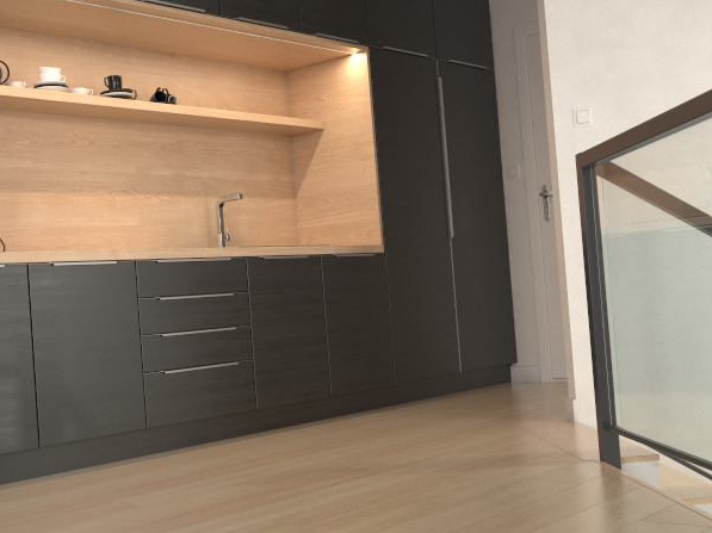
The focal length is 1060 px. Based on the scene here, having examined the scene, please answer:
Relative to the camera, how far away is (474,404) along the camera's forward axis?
5.34 meters

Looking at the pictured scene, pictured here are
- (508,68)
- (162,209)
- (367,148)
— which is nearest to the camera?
(162,209)

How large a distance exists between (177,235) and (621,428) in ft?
8.84

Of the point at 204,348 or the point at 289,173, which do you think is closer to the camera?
the point at 204,348

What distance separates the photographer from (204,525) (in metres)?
2.88

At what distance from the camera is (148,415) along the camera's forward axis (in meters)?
4.31

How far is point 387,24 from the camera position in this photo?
571cm

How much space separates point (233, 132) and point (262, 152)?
228 millimetres

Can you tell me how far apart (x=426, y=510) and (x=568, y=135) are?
2.11 m

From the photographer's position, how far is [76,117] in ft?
15.9

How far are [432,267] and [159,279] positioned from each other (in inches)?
75.3

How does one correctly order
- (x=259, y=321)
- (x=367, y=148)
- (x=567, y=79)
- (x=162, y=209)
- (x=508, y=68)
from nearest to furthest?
1. (x=567, y=79)
2. (x=259, y=321)
3. (x=162, y=209)
4. (x=367, y=148)
5. (x=508, y=68)

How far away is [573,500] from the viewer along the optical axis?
286cm

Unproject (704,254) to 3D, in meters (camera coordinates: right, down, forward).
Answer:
(0.84, -0.03, 2.57)

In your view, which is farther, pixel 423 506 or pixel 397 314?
pixel 397 314

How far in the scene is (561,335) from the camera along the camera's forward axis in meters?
6.25

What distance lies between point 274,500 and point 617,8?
2.59 metres

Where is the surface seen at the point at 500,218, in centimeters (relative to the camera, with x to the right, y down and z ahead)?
(87, -29, 641)

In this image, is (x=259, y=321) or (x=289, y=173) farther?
(x=289, y=173)

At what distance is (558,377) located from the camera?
20.5ft

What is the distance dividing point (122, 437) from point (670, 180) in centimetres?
250

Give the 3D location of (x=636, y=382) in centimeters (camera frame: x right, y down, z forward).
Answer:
(82, 34, 312)

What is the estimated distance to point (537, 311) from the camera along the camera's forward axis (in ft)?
20.8
